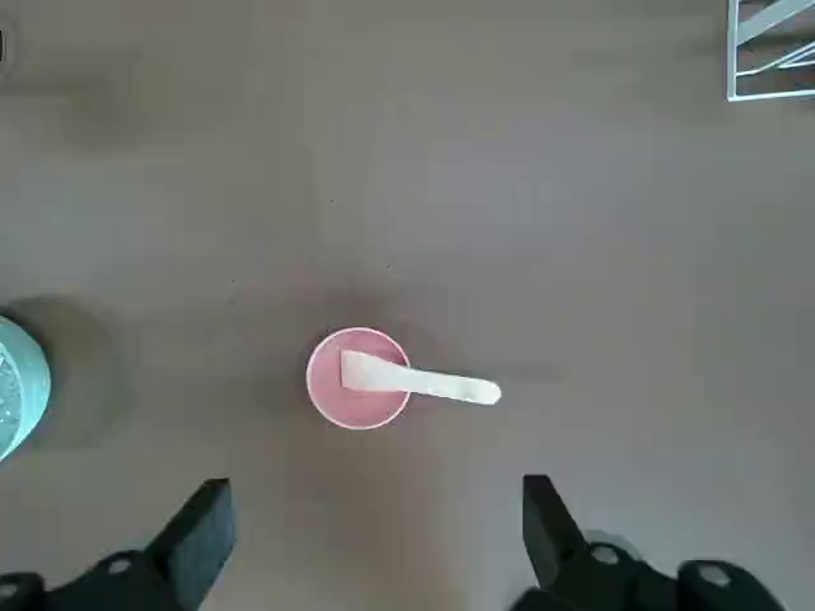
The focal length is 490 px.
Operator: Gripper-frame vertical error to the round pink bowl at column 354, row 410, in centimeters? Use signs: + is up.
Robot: -11.7
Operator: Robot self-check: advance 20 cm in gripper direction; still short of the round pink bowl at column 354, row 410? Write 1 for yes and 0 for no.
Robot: 1
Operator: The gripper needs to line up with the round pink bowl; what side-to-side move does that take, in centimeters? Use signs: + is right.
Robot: -5.8
